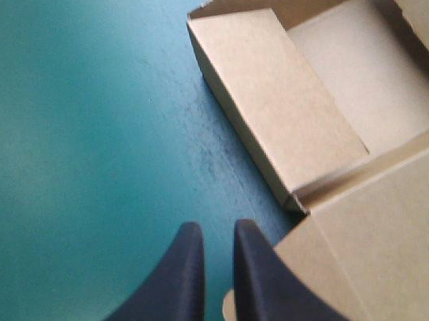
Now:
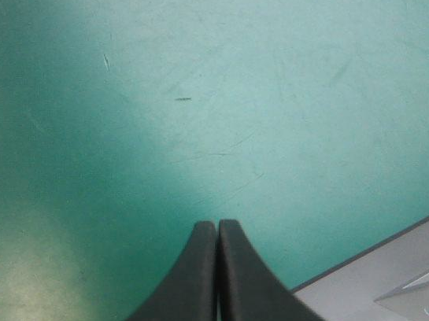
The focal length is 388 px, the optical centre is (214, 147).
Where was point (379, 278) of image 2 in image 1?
out of view
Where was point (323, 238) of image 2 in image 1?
out of view
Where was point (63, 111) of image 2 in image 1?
out of view
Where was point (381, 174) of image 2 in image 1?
out of view
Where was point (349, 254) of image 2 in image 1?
out of view
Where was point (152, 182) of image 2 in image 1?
out of view
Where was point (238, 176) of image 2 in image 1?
out of view
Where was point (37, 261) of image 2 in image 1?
out of view
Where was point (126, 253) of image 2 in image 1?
out of view
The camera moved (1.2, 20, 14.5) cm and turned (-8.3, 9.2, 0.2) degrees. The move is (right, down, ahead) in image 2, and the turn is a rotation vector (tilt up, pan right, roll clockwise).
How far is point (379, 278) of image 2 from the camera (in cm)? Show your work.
In image 1: out of view, so can't triangulate
Estimated depth ≈ 22.9 cm
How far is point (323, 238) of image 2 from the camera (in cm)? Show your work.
In image 1: out of view, so can't triangulate
Estimated depth ≈ 23.0 cm
